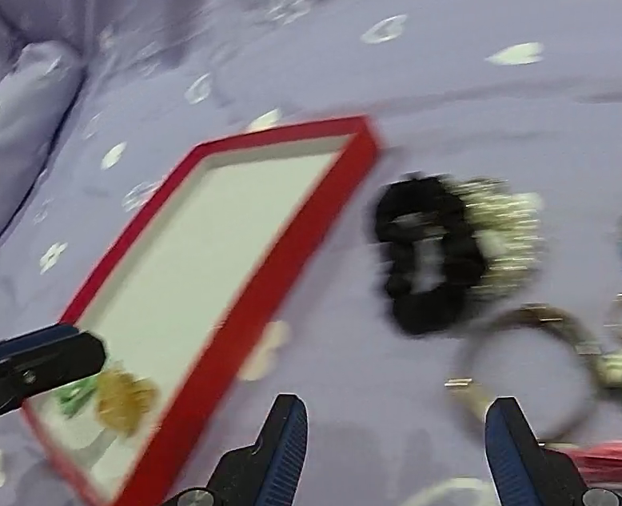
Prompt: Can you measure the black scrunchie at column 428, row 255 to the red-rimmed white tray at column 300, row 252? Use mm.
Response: 84 millimetres

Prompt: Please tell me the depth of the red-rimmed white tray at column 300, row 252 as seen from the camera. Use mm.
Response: 283 millimetres

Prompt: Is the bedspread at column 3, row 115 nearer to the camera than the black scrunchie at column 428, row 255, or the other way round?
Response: the black scrunchie

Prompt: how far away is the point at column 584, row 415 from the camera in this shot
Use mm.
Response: 155 millimetres

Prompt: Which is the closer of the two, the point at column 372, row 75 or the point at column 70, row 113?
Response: the point at column 372, row 75

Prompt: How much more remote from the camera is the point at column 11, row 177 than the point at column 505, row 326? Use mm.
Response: 480 millimetres

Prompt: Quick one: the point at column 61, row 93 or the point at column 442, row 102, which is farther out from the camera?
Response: the point at column 61, row 93

